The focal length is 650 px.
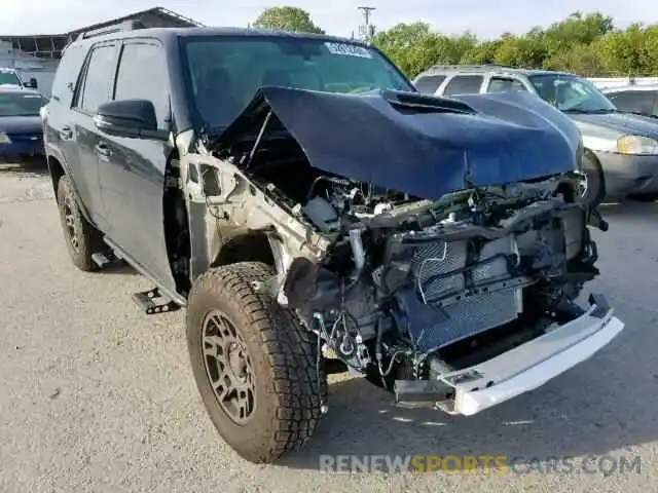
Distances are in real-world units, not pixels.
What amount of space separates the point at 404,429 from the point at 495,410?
50cm

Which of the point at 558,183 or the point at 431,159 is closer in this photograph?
the point at 431,159

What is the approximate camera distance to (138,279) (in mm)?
5367

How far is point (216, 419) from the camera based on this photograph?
119 inches

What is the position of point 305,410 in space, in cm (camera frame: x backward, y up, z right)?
(-261, -66, -9)

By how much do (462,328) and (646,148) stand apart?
5532mm

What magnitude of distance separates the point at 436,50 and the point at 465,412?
122 ft

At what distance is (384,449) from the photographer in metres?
2.99

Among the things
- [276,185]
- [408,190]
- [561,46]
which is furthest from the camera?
[561,46]

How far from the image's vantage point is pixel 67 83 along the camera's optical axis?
525 centimetres

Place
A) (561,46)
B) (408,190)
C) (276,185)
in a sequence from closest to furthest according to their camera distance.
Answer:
1. (408,190)
2. (276,185)
3. (561,46)

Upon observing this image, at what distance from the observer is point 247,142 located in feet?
10.3

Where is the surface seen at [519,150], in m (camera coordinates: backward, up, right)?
(-2.90, 0.43, 0.86)

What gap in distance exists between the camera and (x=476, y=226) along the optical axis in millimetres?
2781

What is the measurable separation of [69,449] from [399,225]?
1.85 m

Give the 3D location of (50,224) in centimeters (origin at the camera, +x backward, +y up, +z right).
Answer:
(-754, 26, -324)

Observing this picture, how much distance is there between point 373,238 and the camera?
2574mm

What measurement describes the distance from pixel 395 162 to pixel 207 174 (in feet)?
3.29

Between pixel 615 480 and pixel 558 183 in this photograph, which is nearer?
pixel 615 480

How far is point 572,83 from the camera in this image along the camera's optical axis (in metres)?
8.77

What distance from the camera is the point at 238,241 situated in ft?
10.2

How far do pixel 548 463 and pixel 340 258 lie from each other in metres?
1.33
